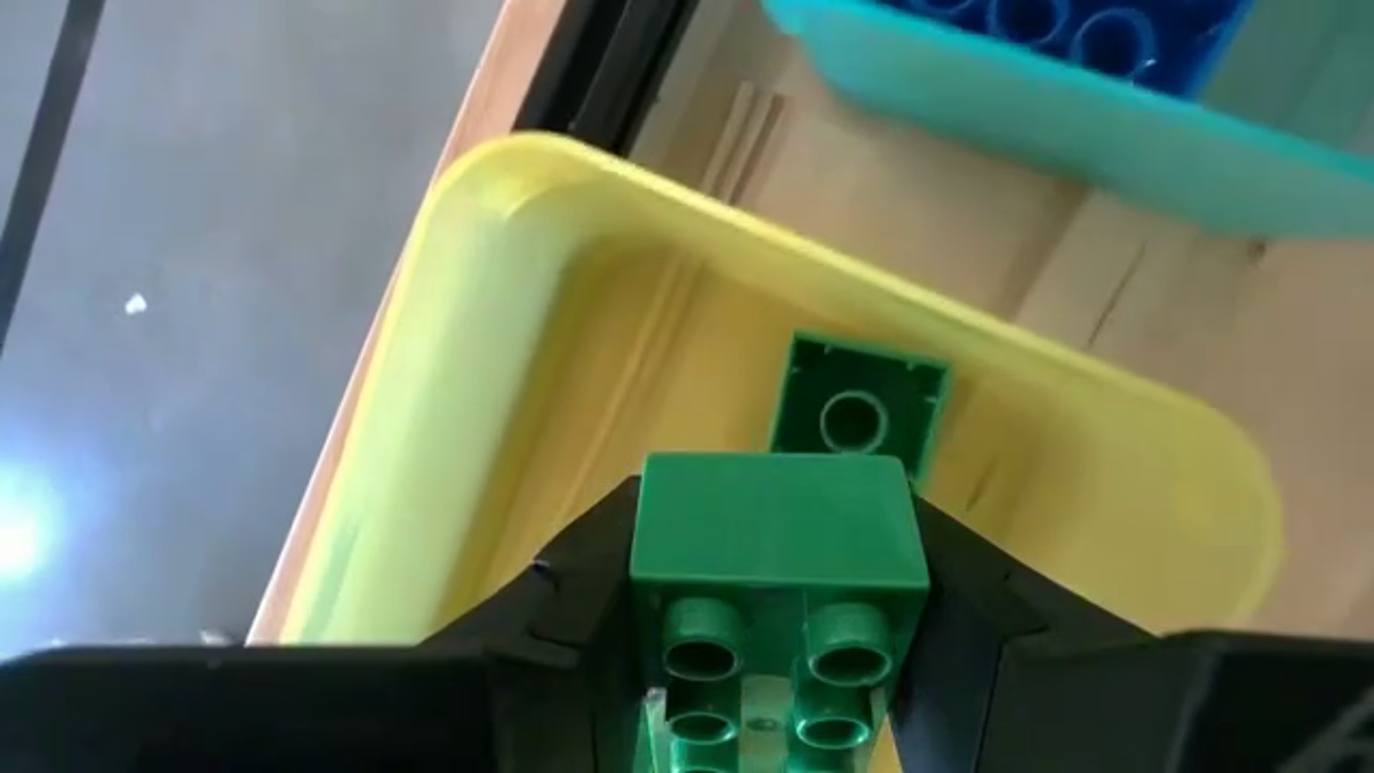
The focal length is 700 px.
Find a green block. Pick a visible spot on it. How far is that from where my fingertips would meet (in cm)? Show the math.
Where the fingertips would meet: at (756, 515), depth ≈ 11.0 cm
Green block: at (861, 400), depth ≈ 13.6 cm
Ahead = object depth - fingertip depth = 13.6 - 11.0 = 2.6 cm
Right of the fingertips ≈ 2.3 cm
Down from the fingertips ≈ -1.8 cm
Distance = √(ahead² + right² + down²) = √(2.6² + 2.3² + (-1.8)²) = 3.9 cm
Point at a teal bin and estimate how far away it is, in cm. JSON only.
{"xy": [1224, 170], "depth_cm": 9.8}
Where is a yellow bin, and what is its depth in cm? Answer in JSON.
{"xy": [604, 301], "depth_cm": 16.3}
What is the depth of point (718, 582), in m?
0.075
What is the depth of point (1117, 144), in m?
0.106
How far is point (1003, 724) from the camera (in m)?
0.062
